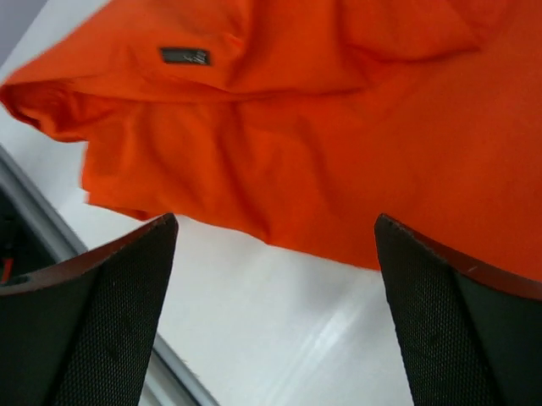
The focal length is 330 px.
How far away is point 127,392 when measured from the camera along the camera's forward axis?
0.312 feet

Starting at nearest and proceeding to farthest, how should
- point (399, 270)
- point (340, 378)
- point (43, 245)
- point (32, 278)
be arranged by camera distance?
point (32, 278)
point (399, 270)
point (340, 378)
point (43, 245)

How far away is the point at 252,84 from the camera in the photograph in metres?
0.278

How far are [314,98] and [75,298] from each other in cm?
27.4

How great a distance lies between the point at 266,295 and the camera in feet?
0.977

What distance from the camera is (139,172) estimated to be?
288 millimetres

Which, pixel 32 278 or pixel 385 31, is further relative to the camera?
pixel 385 31

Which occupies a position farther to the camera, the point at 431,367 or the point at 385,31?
the point at 385,31

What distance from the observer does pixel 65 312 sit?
0.070 meters

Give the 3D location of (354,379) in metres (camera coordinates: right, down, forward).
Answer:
(0.061, 0.135, 0.255)

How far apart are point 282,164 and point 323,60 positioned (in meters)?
0.092

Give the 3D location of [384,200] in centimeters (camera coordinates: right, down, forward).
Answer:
(8.9, -0.3, 27.4)

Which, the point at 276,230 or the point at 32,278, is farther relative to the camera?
the point at 276,230

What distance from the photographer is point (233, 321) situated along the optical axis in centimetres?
30.2

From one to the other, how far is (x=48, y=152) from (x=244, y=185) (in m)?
0.321

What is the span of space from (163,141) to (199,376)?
0.698ft

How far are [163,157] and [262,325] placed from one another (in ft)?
0.558

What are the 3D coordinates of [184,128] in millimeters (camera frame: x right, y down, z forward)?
(-81, -68, 302)

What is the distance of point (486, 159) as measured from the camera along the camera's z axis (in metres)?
0.256

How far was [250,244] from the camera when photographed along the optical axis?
0.317 metres

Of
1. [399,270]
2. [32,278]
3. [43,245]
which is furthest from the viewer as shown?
[43,245]

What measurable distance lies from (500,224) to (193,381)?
282 millimetres

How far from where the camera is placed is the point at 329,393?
0.258 m
